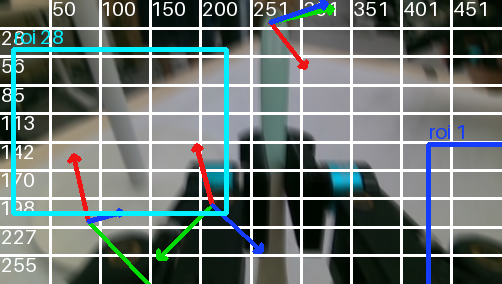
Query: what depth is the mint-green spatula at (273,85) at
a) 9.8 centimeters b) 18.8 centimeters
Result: a
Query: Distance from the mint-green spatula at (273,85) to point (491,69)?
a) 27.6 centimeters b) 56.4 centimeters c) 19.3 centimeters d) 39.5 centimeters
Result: d
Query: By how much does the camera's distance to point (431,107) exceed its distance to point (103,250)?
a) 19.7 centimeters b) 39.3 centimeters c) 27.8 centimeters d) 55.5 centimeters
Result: b
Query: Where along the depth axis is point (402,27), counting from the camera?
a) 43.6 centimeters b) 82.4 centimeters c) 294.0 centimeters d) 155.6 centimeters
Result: c
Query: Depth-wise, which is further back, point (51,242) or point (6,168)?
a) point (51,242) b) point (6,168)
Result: b
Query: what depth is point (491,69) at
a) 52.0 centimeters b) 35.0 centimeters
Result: b
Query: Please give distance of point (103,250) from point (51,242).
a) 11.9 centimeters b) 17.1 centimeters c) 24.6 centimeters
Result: c
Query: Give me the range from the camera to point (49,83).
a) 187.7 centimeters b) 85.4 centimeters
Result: a
